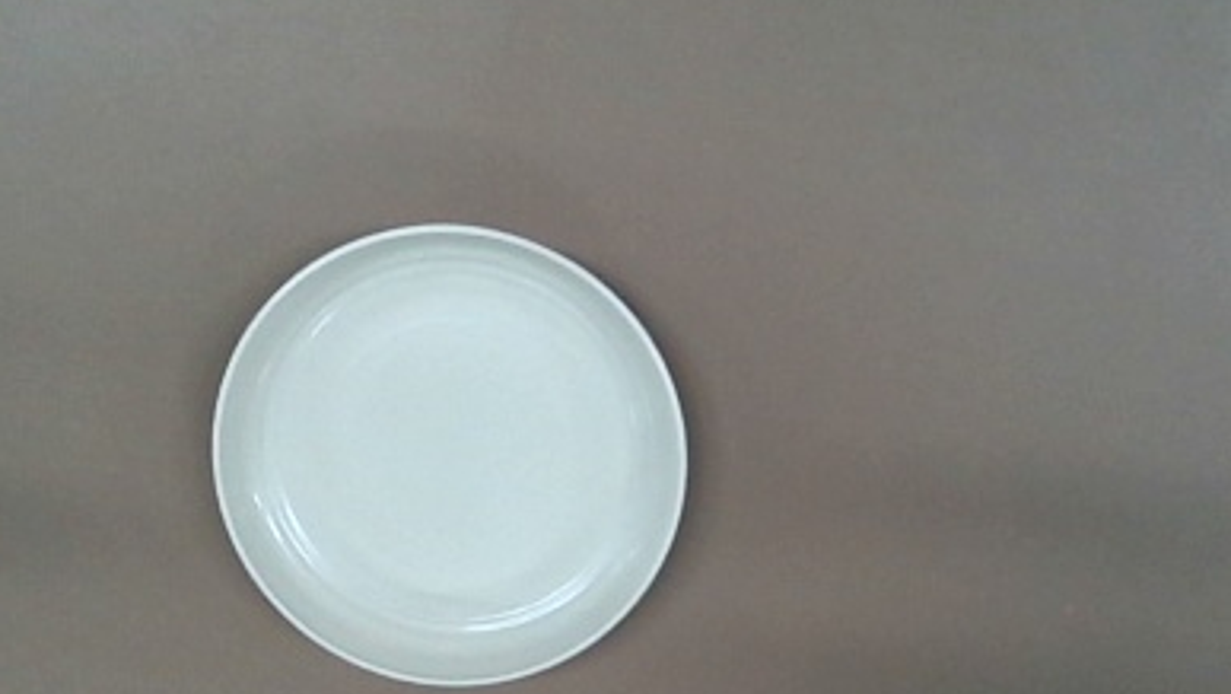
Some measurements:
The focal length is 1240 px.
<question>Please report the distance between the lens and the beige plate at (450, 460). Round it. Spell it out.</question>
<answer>fifty-four centimetres</answer>
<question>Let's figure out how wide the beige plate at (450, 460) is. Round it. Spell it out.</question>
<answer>twenty centimetres</answer>
